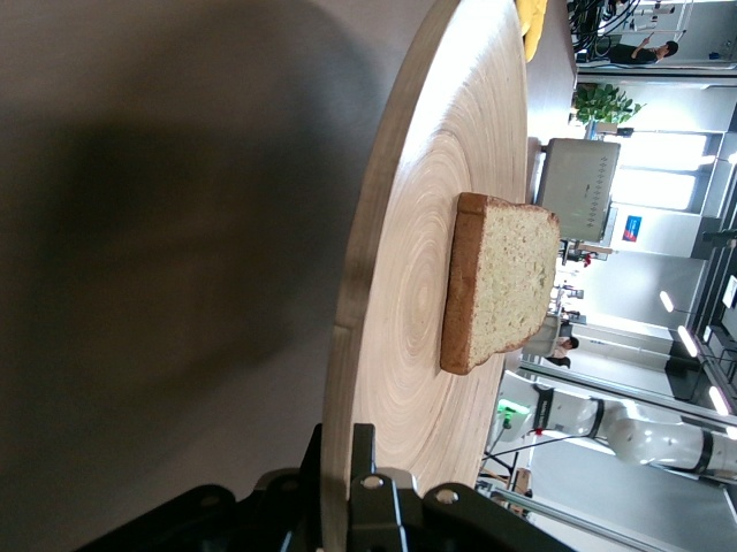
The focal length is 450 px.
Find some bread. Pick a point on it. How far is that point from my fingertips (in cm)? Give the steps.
Where the fingertips would meet: at (344, 449), depth ≈ 16.4 cm
Bread: at (504, 242), depth ≈ 28.7 cm
Ahead = object depth − fingertip depth = 28.7 − 16.4 = 12.3 cm
Right of the fingertips ≈ 9.6 cm
Down from the fingertips ≈ -8.7 cm
Straight-line distance = √(ahead² + right² + down²) = √(12.3² + 9.6² + (-8.7)²) = 17.9 cm
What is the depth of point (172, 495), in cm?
18.1
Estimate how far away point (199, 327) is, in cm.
17.7
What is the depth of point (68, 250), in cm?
12.5
